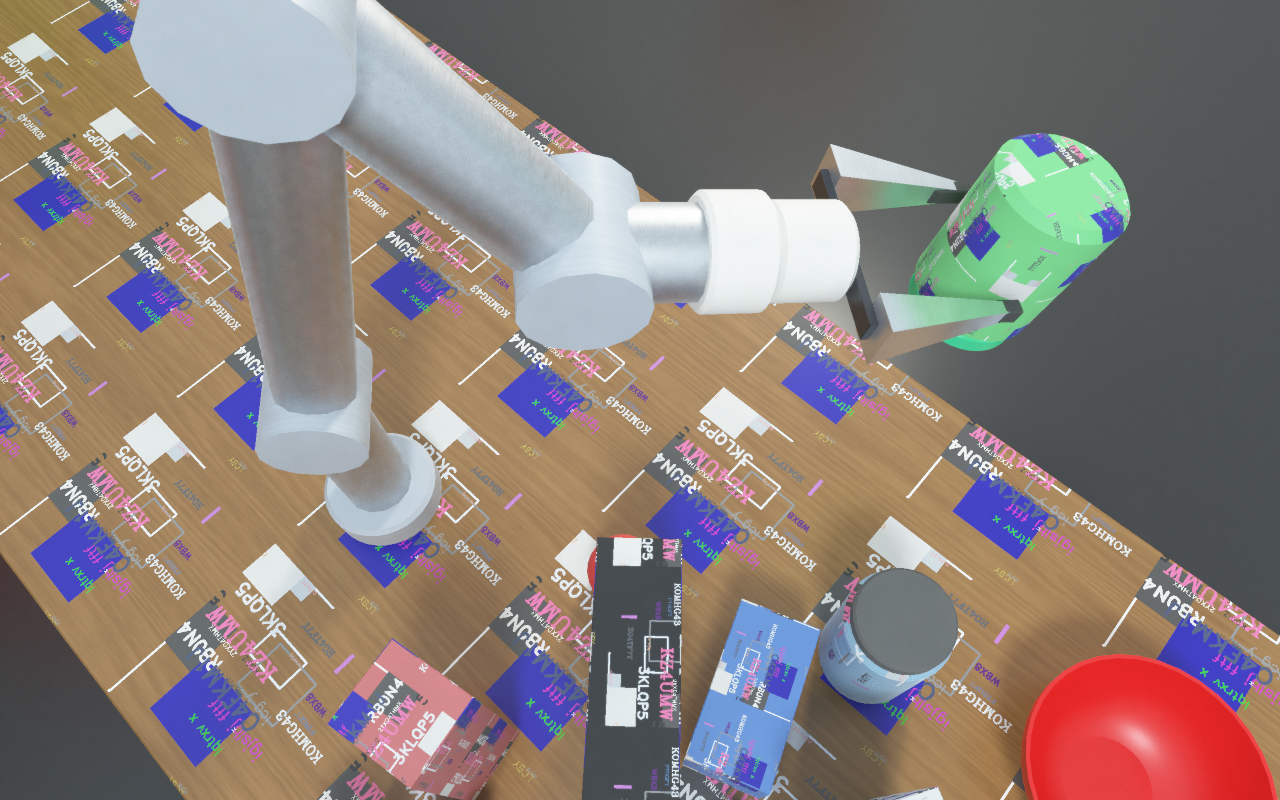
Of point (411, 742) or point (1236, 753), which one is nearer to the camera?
point (411, 742)

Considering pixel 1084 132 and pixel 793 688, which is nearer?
pixel 793 688

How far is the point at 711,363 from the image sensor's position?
876 millimetres

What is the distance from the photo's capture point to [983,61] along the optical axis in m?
1.98

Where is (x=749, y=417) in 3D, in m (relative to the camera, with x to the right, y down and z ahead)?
(0.109, 0.017, 0.847)

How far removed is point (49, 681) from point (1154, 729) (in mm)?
1548

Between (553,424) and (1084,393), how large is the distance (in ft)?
3.84

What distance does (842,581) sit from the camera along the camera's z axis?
2.527 ft

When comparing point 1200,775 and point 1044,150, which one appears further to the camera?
point 1200,775

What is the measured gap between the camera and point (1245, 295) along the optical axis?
1.67 m

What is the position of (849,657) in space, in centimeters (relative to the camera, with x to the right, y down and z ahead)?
(15.7, 19.3, 64.1)

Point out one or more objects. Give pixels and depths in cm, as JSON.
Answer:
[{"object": "box", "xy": [752, 700], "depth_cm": 65.5}]

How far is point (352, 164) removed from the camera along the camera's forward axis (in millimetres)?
1010

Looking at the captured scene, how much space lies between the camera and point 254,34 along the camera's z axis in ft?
1.03

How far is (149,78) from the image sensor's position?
0.33 metres

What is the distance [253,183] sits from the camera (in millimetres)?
399

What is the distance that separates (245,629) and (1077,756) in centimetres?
71.7

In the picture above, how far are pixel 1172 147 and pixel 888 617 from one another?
1723mm
